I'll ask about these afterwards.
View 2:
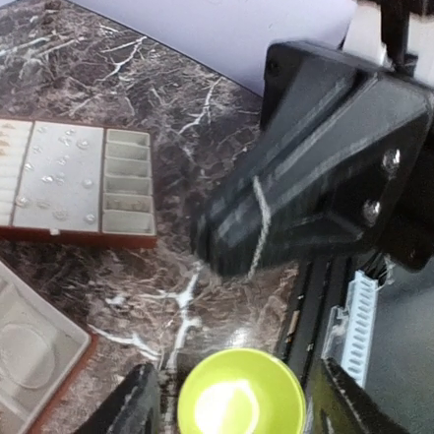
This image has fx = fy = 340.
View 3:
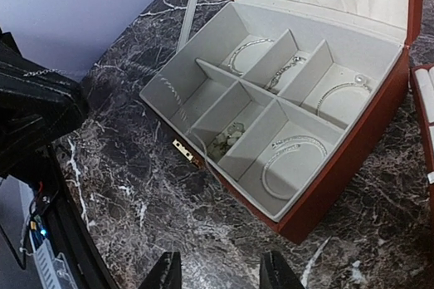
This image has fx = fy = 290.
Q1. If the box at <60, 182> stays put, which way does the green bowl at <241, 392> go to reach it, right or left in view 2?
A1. Left

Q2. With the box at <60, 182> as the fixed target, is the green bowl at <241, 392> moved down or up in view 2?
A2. Up

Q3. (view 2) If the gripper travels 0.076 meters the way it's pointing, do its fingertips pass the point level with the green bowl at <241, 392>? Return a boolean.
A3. False

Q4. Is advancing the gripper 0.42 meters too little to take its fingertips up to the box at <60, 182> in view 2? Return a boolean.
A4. False

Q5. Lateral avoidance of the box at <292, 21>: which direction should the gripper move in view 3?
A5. Left

